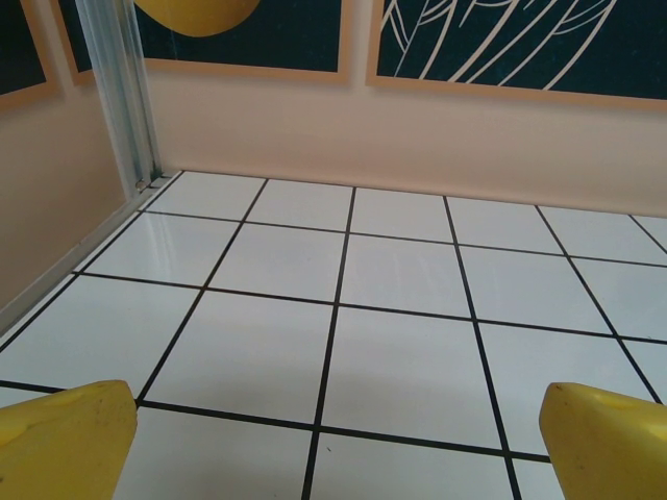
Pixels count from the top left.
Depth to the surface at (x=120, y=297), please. approximately 0.295 metres
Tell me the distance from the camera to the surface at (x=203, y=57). approximately 0.445 metres
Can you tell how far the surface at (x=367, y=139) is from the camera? approximately 0.471 metres
